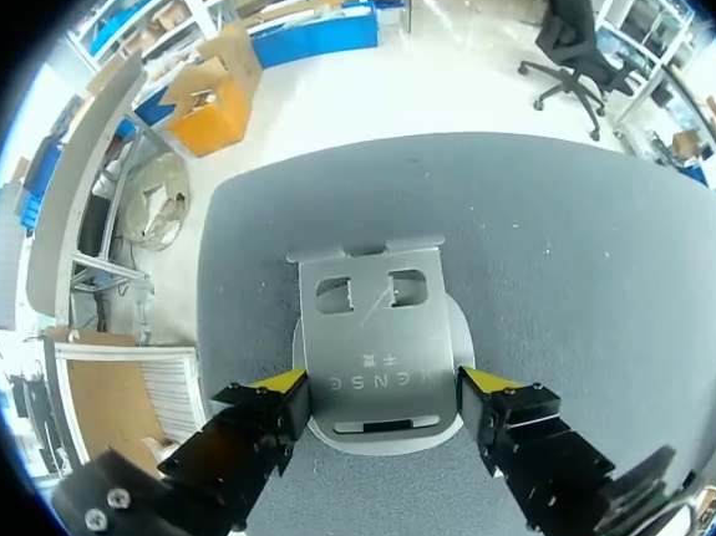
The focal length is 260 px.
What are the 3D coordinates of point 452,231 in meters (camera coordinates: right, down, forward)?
(0.049, -0.019, 0.129)

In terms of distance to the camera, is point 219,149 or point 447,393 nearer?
point 447,393

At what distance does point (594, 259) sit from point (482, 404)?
0.124 m

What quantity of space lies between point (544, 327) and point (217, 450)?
150 millimetres

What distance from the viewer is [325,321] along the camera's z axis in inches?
4.08

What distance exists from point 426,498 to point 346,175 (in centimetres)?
18.7

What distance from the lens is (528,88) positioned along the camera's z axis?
3.457 feet

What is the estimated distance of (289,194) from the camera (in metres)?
0.148

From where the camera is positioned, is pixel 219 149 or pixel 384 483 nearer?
pixel 384 483

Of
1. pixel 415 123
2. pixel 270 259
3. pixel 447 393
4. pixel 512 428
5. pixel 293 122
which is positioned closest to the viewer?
pixel 512 428

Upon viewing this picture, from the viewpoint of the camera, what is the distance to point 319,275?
0.356 feet

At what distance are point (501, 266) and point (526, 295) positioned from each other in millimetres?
21

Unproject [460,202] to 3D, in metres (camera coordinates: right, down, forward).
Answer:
(0.055, -0.037, 0.133)

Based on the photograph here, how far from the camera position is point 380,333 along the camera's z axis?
9.9cm

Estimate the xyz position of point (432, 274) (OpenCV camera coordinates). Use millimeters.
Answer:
(30, 2, 101)

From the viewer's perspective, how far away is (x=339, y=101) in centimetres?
114.5

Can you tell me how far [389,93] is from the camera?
3.674 feet

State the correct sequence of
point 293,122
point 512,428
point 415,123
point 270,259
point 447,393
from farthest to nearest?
1. point 293,122
2. point 415,123
3. point 270,259
4. point 447,393
5. point 512,428

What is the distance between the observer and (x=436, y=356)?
0.094m

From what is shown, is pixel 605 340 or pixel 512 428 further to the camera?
pixel 605 340

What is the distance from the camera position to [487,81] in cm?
109.3

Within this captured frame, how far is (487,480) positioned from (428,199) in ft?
0.524

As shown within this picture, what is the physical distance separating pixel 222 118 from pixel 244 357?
132.6 cm
